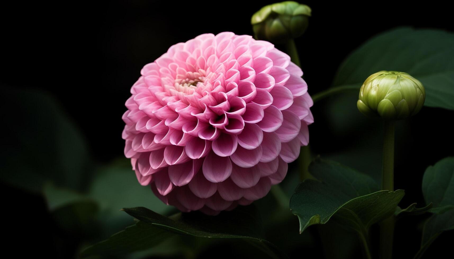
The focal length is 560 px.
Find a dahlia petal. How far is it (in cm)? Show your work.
Position in the image: (184, 172)
Endpoints: (170, 179), (202, 161)
Span in pixels = √((202 - 170)² + (179 - 161)²) = 37 px
True span ≈ 1.5 cm
Distance from the camera = focal length · true span / span in pixels = 560 · 1.5 / 37 = 22.7 cm
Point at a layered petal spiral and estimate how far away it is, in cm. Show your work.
Position in the image: (216, 122)
Endpoints: (135, 174), (299, 69)
Span in pixels = √((299 - 135)² + (174 - 69)²) = 195 px
True span ≈ 8.3 cm
Distance from the camera = focal length · true span / span in pixels = 560 · 8.3 / 195 = 23.8 cm
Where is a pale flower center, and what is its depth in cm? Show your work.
Position in the image: (189, 81)
Endpoints: (175, 88), (205, 73)
Span in pixels = √((205 - 175)² + (88 - 73)²) = 34 px
True span ≈ 1.6 cm
Distance from the camera = focal length · true span / span in pixels = 560 · 1.6 / 34 = 26.4 cm
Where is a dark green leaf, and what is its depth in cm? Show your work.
Position in the image: (342, 198)
Endpoints: (294, 193), (397, 203)
Span in pixels = √((397 - 294)² + (203 - 193)²) = 103 px
True span ≈ 4.3 cm
Distance from the camera = focal length · true span / span in pixels = 560 · 4.3 / 103 = 23.4 cm
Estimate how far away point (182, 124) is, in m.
0.235
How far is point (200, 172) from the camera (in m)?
0.241
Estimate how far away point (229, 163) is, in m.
0.232
